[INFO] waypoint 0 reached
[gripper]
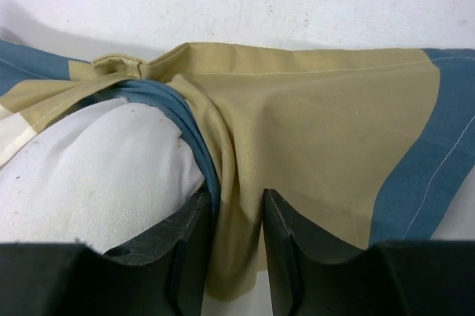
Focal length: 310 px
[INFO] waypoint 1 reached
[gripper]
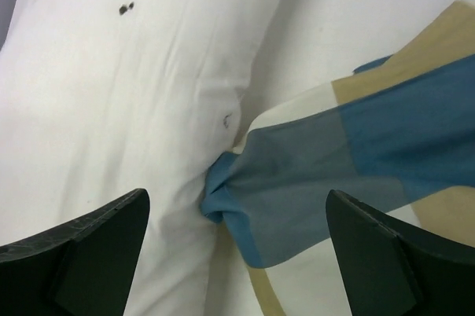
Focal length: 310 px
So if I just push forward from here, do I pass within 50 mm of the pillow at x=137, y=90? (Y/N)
N.
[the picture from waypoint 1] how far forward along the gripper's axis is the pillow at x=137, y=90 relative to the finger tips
138 mm.
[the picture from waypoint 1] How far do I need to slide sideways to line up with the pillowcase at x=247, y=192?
Right by 15 mm.
